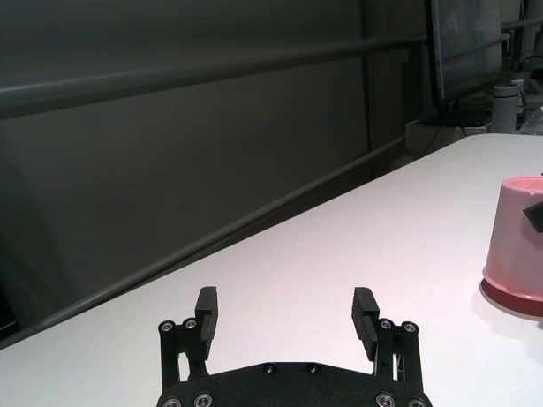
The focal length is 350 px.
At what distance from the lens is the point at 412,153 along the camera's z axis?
1.282 meters

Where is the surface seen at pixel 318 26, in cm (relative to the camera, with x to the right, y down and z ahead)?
(15.9, -59.9, 116.9)

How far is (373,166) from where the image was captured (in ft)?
4.911

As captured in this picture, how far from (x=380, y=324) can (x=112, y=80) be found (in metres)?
0.555

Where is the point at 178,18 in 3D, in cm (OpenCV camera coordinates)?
(-22.5, -44.9, 83.3)

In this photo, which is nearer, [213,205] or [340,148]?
[213,205]

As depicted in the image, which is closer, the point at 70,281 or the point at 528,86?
the point at 70,281

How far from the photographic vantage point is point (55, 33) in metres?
0.662

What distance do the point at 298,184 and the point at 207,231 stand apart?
1.324 feet

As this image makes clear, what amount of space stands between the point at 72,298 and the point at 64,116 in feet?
1.295

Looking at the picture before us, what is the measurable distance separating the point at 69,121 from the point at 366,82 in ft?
3.696

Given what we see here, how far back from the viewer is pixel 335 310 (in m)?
0.308

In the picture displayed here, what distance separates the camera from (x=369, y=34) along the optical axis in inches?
54.30

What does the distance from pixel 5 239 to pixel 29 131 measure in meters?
0.213

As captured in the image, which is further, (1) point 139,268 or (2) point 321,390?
(1) point 139,268

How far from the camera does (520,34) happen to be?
2.390 metres

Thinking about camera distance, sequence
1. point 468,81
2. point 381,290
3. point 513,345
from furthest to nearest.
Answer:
point 468,81 > point 381,290 > point 513,345

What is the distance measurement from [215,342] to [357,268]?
0.534 feet

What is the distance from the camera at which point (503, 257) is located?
271 mm

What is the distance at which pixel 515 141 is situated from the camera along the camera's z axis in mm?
692

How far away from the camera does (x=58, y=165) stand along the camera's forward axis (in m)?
0.694

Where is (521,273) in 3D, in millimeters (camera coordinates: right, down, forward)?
(189, 53, 262)

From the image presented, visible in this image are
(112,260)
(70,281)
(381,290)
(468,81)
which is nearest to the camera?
(381,290)
